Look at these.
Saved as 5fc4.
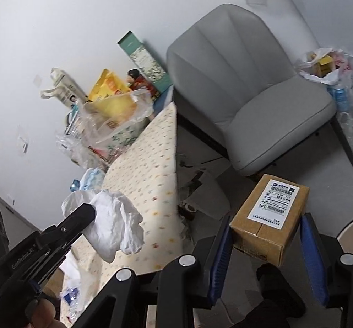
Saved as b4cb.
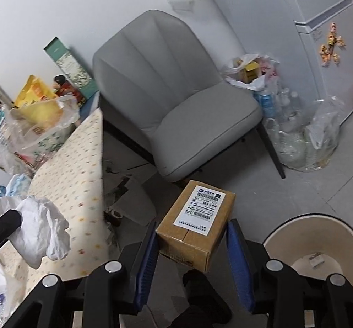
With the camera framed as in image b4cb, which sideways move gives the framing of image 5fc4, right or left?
Left.
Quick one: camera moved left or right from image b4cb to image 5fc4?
Left.
